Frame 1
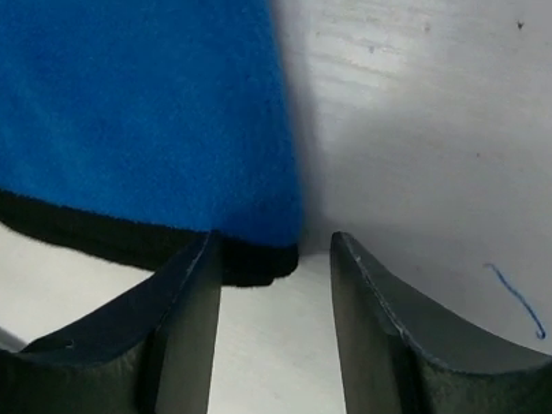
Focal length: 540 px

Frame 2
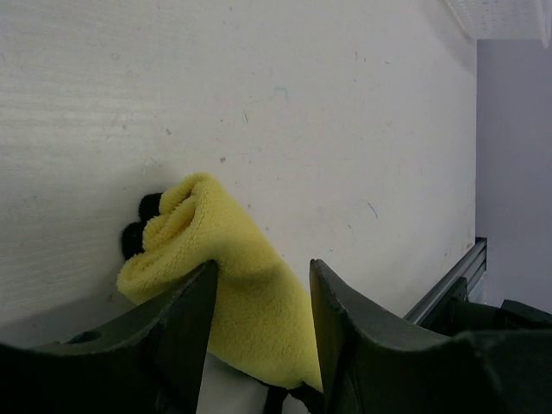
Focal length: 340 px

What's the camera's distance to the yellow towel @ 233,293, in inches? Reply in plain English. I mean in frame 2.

Approximately 5.9 in.

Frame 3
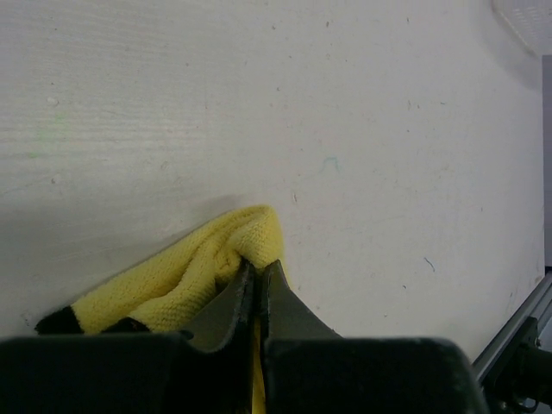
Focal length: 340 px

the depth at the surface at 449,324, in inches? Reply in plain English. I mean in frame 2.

Looks like 18.5 in.

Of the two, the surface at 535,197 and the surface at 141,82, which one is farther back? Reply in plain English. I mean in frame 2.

the surface at 535,197

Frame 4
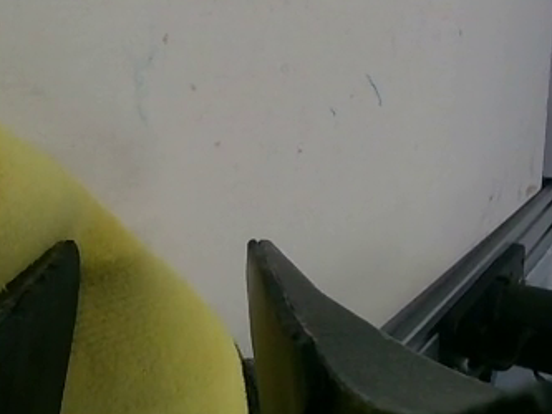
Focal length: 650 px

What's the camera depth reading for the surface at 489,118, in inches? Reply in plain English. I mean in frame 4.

About 20.1 in.

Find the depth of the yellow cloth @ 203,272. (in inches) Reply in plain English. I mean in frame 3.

Approximately 5.2 in.

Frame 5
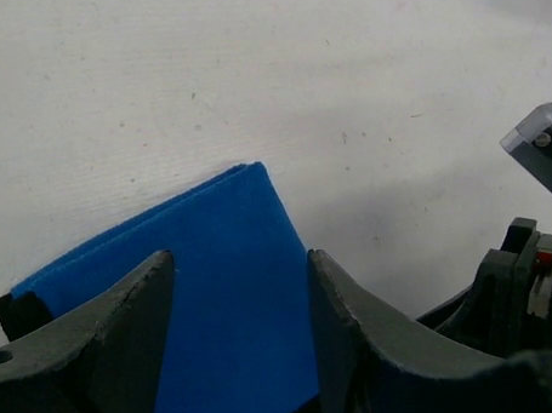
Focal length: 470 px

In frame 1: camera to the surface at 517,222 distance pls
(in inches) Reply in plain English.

It's 5.0 in away.

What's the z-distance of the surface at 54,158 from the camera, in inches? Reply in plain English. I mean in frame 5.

Around 9.3 in.

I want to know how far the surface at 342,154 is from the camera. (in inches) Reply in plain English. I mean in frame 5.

It's roughly 12.0 in from the lens.

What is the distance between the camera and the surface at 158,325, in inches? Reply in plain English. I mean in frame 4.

6.1 in.

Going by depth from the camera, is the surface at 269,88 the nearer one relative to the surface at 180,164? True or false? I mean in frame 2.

False.

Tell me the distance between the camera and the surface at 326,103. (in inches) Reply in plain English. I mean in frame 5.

It's about 11.9 in away.

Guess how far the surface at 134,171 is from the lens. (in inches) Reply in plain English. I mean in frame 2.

5.6 in, roughly.

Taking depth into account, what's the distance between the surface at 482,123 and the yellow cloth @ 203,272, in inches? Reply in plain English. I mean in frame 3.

~14.3 in

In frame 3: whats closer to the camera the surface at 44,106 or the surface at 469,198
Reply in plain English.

Pretty sure it's the surface at 44,106.

